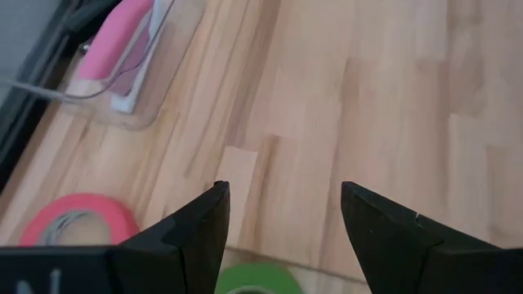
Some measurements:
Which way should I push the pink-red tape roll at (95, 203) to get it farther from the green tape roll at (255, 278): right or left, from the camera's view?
left
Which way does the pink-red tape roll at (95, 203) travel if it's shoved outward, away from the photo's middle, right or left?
left
